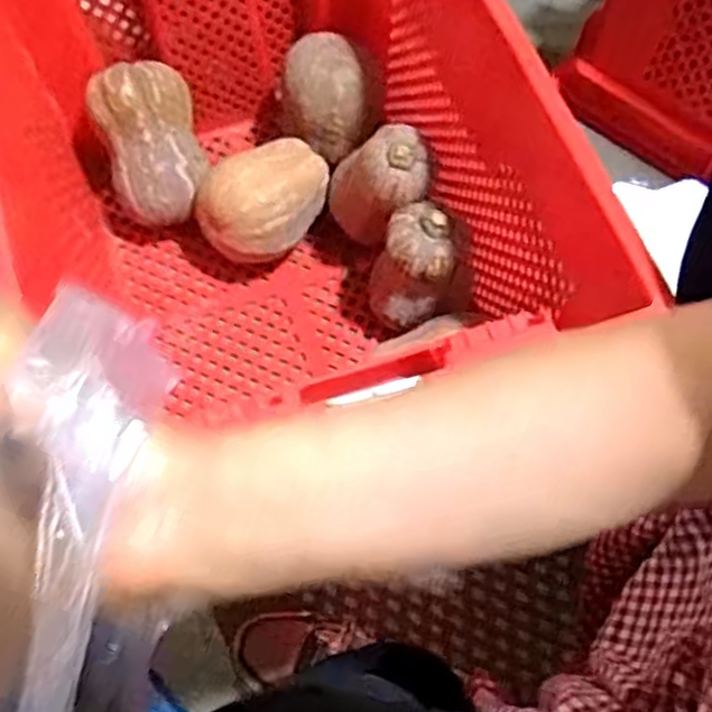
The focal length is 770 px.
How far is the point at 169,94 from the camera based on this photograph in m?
0.86

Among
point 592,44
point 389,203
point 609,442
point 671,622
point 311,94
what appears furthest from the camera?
point 592,44

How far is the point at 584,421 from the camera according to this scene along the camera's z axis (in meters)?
0.29

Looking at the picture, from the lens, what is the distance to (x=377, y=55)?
913 millimetres

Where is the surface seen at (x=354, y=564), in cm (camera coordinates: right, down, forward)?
(0.0, 7.7, 28.1)

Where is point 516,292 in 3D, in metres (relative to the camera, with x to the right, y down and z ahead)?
(0.154, -0.060, 0.735)

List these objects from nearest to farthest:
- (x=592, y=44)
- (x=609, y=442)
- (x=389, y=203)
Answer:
(x=609, y=442) → (x=389, y=203) → (x=592, y=44)

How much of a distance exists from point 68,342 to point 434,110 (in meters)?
0.65

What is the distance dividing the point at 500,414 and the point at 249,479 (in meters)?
0.10

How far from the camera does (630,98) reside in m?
0.94

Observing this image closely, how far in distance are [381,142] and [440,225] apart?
0.10 metres

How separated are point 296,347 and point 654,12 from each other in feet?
1.86

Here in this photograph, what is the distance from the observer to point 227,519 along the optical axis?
10.48 inches

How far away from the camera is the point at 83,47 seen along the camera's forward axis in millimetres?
870

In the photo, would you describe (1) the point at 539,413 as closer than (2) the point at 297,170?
Yes

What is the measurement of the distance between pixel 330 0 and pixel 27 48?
0.33 m

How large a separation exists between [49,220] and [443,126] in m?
0.41

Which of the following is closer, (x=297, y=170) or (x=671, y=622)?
(x=671, y=622)

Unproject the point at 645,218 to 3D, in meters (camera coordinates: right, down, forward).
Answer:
(0.358, -0.169, 0.951)

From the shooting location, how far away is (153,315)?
0.88 m

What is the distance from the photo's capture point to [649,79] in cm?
90.7

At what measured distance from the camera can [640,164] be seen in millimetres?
958

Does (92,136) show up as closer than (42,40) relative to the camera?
No
